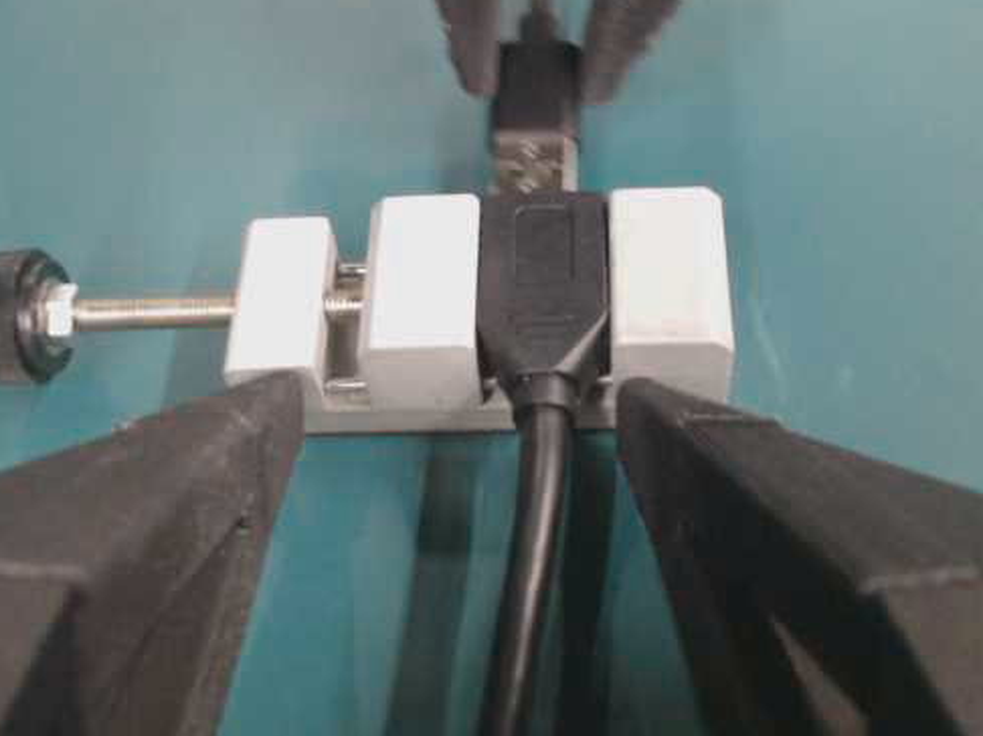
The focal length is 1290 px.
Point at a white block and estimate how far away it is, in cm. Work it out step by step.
Position in the image: (670, 296)
Endpoints: (612, 295), (730, 293)
Apparent span = √((730 − 612)² + (295 − 293)²) = 118 px
Actual span ≈ 1.3 cm
Depth = focal length × actual span / apparent span = 1290 × 1.3 / 118 = 14.2 cm
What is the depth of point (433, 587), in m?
0.158
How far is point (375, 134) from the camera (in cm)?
20.0
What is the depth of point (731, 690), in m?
0.123
